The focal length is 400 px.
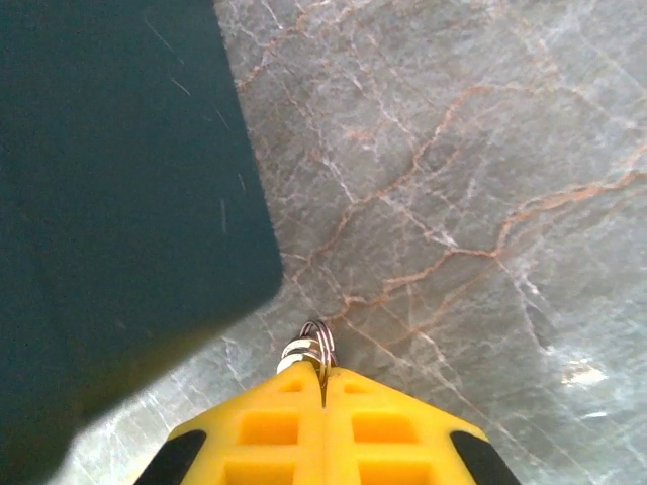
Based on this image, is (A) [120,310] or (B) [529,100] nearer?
(A) [120,310]

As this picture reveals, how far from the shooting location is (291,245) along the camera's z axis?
0.308ft

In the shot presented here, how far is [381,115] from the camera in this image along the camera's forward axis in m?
0.08

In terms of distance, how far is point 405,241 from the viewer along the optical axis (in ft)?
0.28

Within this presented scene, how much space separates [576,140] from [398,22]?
0.04 metres

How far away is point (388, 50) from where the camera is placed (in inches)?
3.22

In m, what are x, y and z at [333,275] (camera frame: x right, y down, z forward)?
(0.001, 0.008, 0.092)

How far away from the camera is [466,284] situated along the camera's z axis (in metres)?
0.08

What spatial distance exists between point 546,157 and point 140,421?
12.5 cm

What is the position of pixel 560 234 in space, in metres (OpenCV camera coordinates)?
(0.046, -0.001, 0.078)

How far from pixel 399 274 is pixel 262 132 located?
4.5cm

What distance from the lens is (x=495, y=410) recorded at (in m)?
0.09

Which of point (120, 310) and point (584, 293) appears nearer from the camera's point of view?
point (120, 310)

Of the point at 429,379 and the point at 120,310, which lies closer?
the point at 120,310

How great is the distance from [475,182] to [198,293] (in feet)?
0.19

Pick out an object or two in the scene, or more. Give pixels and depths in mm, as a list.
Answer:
- key [314,345]: 94 mm

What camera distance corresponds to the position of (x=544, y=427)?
8.4cm

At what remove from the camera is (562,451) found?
0.08m
